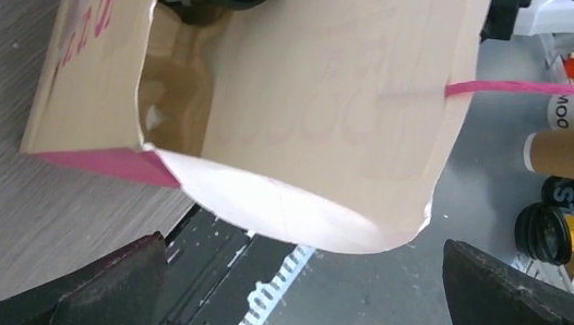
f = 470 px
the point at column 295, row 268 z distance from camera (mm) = 468
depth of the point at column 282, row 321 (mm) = 460
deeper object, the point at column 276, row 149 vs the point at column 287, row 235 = point at column 276, row 149
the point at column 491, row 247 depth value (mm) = 679
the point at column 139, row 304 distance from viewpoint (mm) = 126
